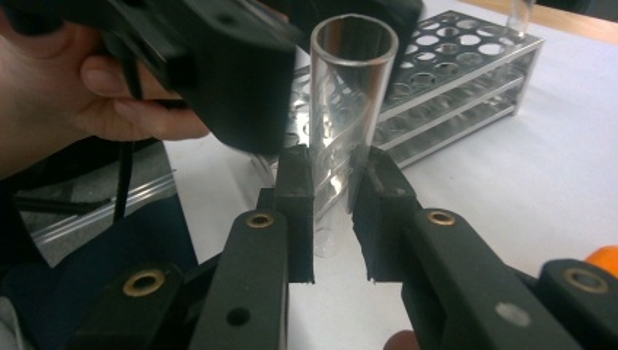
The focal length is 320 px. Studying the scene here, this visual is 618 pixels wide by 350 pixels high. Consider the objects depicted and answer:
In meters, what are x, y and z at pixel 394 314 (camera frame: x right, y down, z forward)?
(0.053, 0.087, 0.196)

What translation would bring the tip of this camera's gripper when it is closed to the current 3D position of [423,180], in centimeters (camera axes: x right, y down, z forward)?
(8.7, -0.2, 15.3)

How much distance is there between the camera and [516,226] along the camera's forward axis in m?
0.223

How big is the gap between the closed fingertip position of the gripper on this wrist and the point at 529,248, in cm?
17.5

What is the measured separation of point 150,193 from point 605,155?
128.6cm

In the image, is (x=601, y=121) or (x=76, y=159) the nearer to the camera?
(x=601, y=121)

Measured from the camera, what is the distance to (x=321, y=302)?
0.209m

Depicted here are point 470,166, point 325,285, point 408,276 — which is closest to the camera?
point 408,276

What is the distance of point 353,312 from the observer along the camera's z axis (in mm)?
201

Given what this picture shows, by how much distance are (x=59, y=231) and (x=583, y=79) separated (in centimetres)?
152.6

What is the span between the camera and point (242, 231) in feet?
0.226

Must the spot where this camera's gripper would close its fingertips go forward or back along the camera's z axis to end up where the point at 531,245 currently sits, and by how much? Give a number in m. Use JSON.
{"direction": "forward", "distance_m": 0.099}

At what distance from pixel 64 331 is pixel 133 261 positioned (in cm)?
7.0

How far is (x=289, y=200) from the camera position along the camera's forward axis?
0.076 m

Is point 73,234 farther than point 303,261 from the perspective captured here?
Yes

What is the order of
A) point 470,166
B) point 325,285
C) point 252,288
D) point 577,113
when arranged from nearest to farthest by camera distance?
point 252,288
point 325,285
point 470,166
point 577,113

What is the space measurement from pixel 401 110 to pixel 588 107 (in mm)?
208

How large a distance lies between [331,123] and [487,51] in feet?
0.795

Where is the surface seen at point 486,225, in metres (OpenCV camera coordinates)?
(0.128, 0.037, 0.228)

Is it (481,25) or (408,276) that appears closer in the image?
(408,276)

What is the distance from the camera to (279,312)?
0.049m

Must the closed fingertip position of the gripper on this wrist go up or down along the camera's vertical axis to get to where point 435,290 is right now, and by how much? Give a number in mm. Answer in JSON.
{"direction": "down", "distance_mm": 18}

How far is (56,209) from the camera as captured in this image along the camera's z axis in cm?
117.9

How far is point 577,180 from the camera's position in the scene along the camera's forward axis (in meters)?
0.242

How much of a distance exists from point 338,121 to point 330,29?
0.020 metres

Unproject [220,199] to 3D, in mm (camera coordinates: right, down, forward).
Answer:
(-80, 22, 290)

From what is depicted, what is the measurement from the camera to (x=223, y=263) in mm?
59
